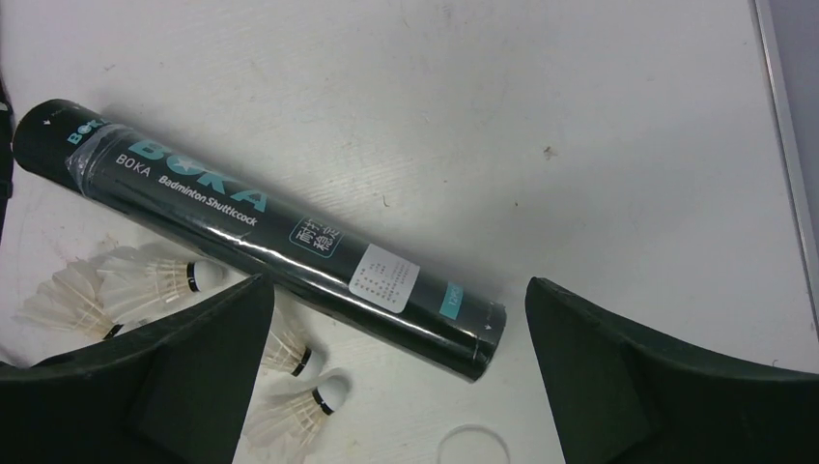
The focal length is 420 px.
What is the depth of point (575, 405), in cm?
10.7
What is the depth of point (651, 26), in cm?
33.7
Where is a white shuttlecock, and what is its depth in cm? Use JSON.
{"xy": [285, 422], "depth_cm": 34.6}
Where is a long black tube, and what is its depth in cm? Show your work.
Position in the image: (359, 282)
Endpoints: (241, 269), (275, 198)
Size in pixels = √((275 − 241)² + (269 − 198)²) = 79 px
Real size ≈ 5.9 cm
Depth = focal length × real size / size in pixels = 420 × 5.9 / 79 = 31.4 cm
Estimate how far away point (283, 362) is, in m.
0.35
